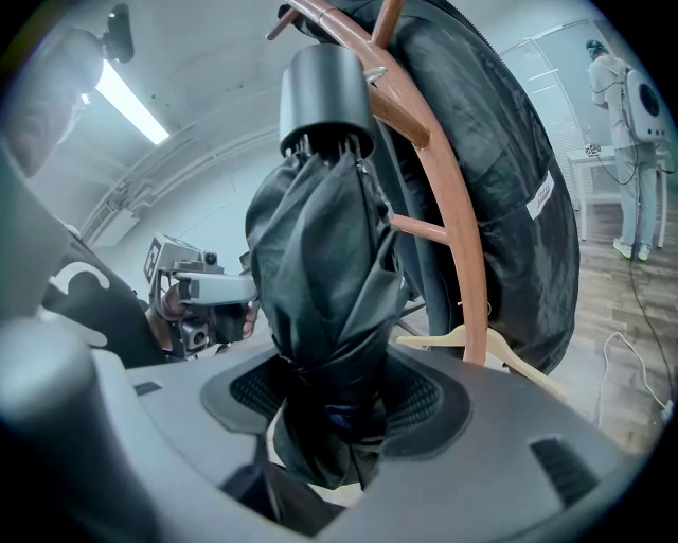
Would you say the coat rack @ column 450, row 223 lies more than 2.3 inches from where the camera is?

yes

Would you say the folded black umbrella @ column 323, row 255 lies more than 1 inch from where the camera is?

yes

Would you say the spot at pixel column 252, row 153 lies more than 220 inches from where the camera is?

no

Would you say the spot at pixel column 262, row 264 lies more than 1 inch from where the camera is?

yes

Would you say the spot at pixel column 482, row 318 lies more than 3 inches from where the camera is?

yes

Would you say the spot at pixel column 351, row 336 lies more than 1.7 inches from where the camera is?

yes

